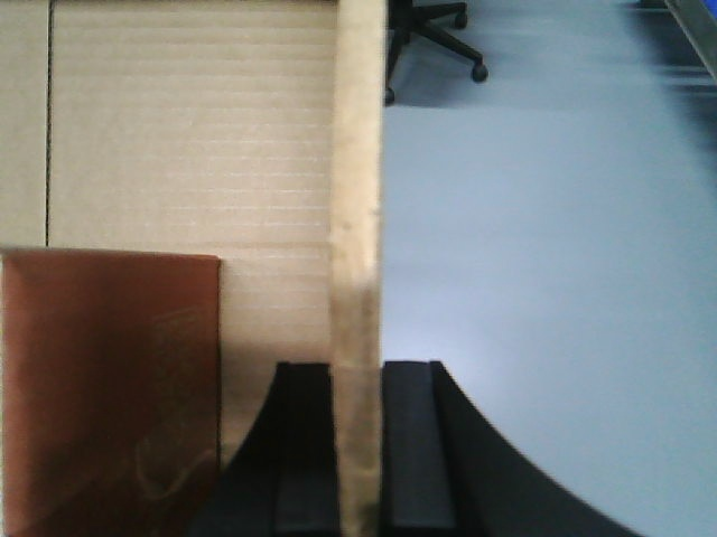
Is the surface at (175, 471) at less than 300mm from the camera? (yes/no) Yes.
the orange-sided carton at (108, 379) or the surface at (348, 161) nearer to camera The surface at (348, 161).
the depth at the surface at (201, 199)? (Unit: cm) 26.9cm.
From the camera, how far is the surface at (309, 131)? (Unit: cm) 27.0cm.
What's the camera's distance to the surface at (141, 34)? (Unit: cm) 27.5cm.
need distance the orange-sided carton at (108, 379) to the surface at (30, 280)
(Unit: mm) 45mm.
